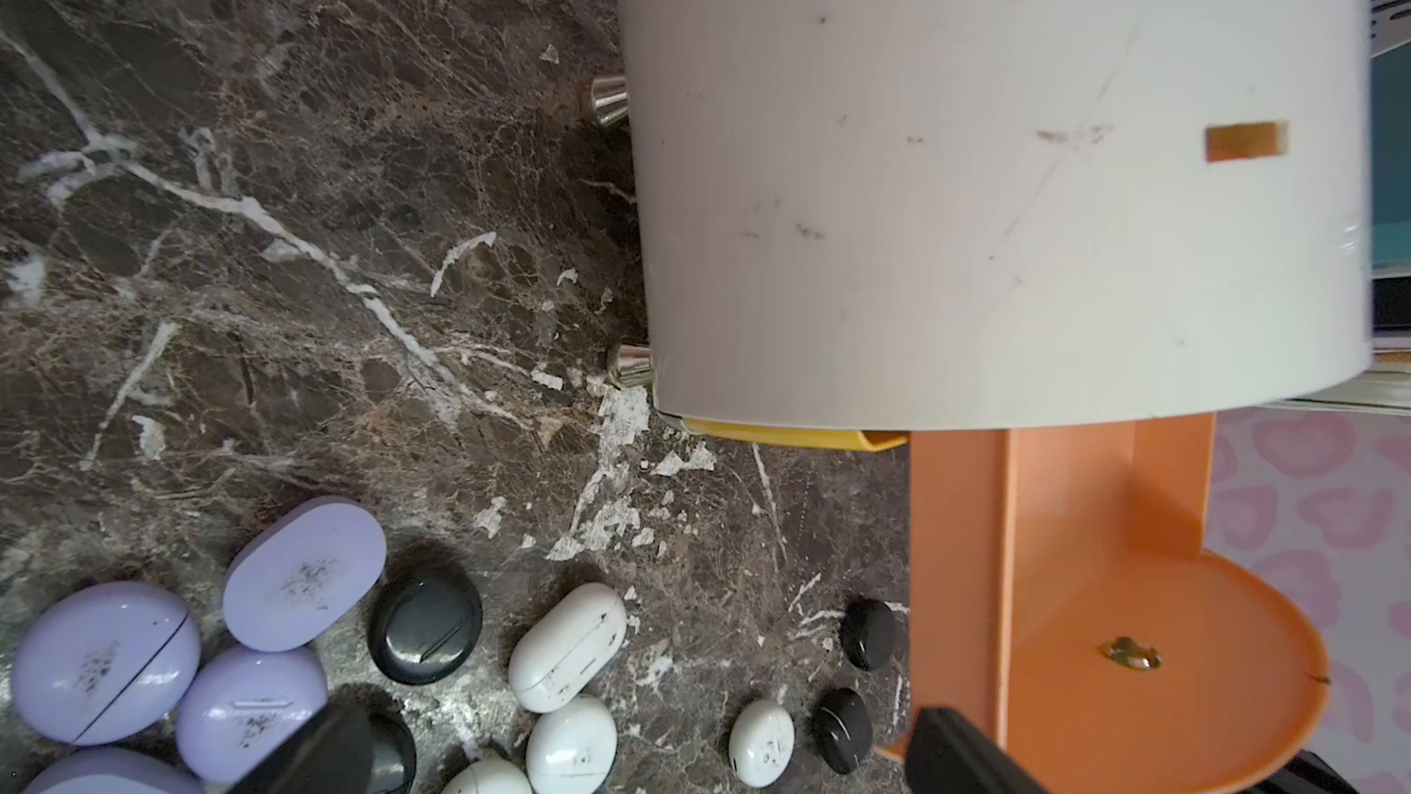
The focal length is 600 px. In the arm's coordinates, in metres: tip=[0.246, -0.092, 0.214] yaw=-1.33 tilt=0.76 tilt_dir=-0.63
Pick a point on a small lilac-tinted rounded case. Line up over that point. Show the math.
Small lilac-tinted rounded case: pixel (105, 661)
Going straight down, the gripper lands at: (377, 530)
Error right in the picture ≈ -0.083 m
Error up in the picture ≈ -0.031 m
Picture right, in the arm's axes = (cos(yaw), sin(yaw)) = (cos(-1.33), sin(-1.33)) = (0.238, -0.971)
Picture up, in the arm's axes = (-sin(yaw), cos(yaw)) = (0.971, 0.238)
Move = error right × picture right + error up × picture up = -0.083 × (0.238, -0.971) + (-0.031) × (0.971, 0.238) = (-0.050, 0.073) m
Goal = tip + move = (0.246, -0.092) + (-0.050, 0.073) = (0.196, -0.019) m
Distance to move = √((-0.050)² + 0.073²) = 0.088 m
Lined up before moving (within 0.02 m)? 0.088 ≥ 0.02, so no
